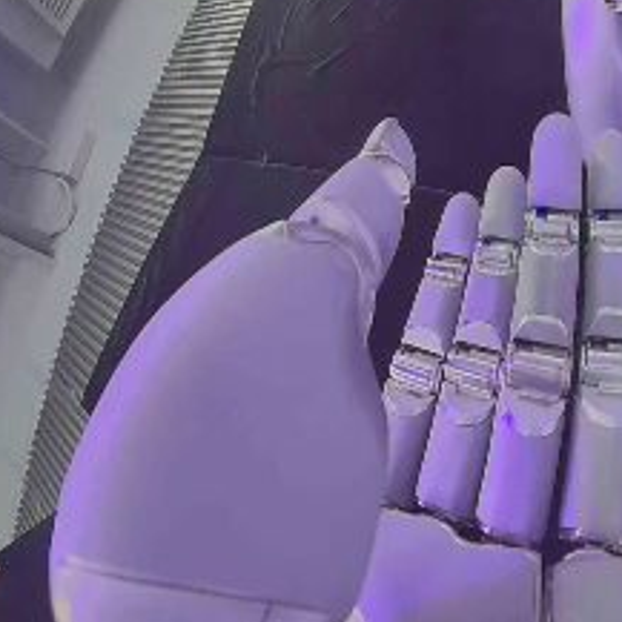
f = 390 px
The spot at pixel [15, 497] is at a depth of 123 cm.
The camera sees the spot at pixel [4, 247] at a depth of 136 cm.
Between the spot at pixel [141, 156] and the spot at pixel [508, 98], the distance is 125 cm.
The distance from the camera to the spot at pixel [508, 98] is 69 cm.
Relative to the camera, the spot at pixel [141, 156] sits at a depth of 135 cm.
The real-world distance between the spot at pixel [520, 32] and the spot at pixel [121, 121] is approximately 148 cm.
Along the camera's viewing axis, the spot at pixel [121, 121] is 145 cm out.
